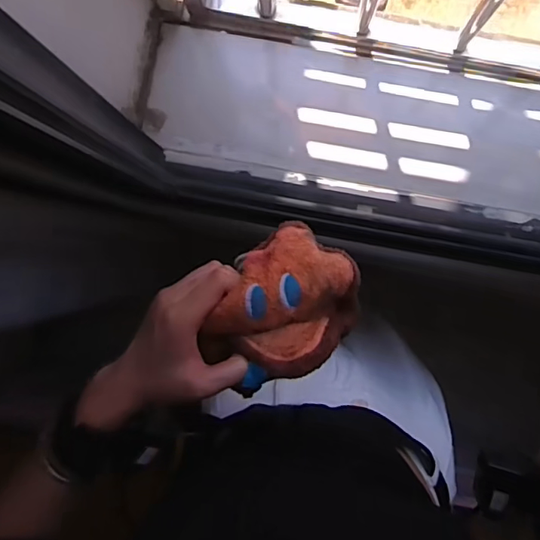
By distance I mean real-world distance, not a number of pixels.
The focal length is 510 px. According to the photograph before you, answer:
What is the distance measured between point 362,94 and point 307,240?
32.8 centimetres

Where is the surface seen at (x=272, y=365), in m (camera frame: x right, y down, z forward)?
(0.002, 0.067, 0.355)

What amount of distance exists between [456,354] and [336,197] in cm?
72.9

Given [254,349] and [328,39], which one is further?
[328,39]

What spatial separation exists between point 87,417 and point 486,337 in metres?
0.948

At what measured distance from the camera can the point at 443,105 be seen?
631 mm

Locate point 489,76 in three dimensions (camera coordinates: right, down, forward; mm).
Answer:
(273, -240, 629)

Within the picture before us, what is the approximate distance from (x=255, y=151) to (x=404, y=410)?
363mm

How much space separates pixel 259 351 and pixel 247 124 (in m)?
0.375

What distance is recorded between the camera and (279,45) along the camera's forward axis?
64.0 centimetres

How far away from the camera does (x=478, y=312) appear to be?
1119mm

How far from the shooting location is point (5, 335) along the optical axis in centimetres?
133.6

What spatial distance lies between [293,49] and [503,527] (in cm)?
56.2

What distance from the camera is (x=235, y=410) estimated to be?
55.1 cm

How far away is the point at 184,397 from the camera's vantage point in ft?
1.176

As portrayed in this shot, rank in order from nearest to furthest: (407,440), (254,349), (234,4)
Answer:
1. (254,349)
2. (407,440)
3. (234,4)

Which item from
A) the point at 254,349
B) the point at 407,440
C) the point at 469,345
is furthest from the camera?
the point at 469,345

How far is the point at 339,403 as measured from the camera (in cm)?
54.4

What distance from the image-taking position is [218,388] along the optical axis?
1.169 feet

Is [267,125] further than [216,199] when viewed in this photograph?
Yes

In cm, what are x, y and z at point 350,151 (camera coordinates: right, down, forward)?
(10.0, -14.7, 63.2)

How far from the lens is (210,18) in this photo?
62.3 centimetres

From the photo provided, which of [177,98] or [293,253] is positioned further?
[177,98]
